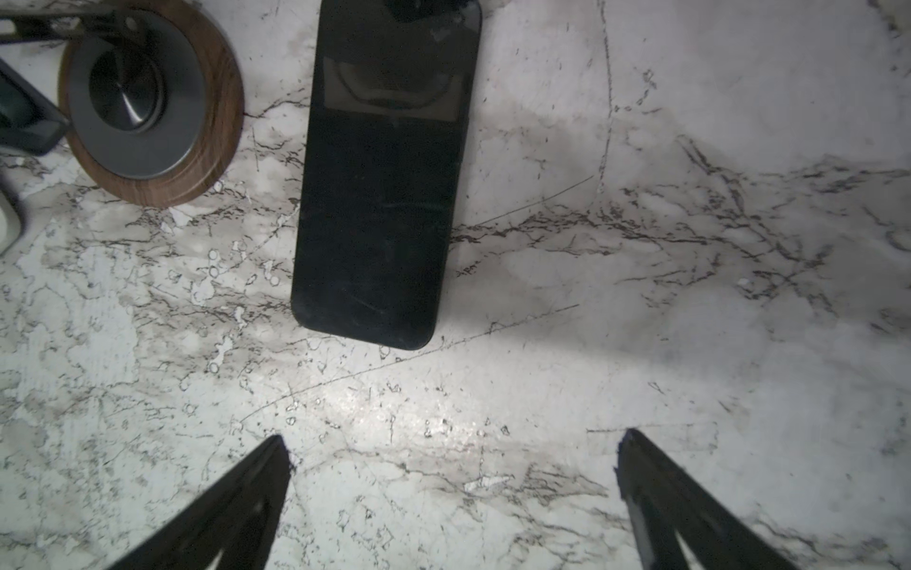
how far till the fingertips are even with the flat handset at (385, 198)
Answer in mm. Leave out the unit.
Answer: 81
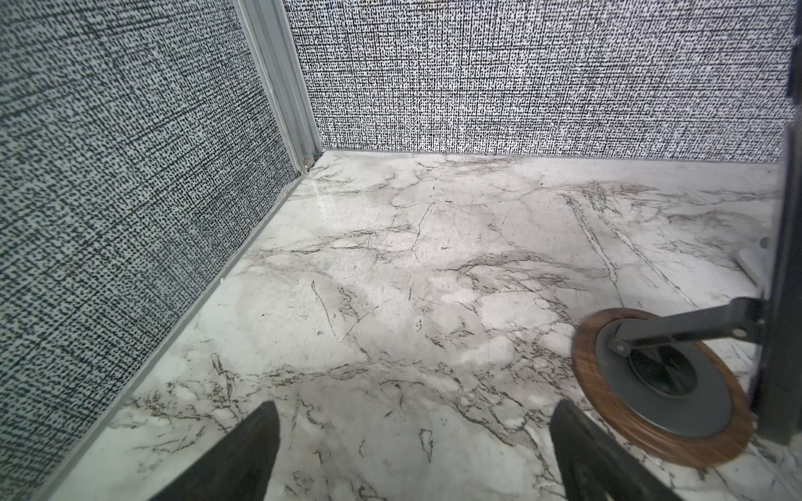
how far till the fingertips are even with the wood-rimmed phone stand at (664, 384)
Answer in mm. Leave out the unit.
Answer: 56
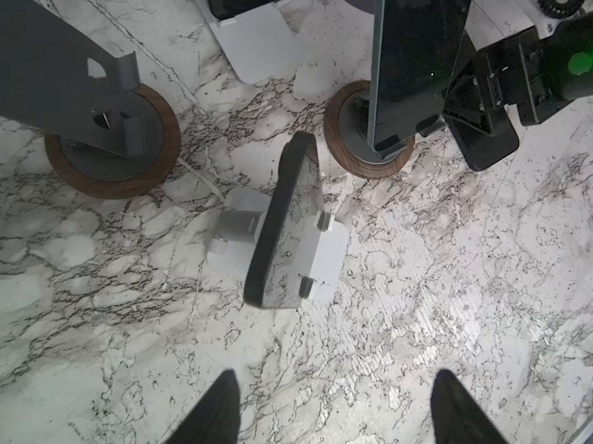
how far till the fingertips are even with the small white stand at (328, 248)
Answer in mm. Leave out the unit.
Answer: 187
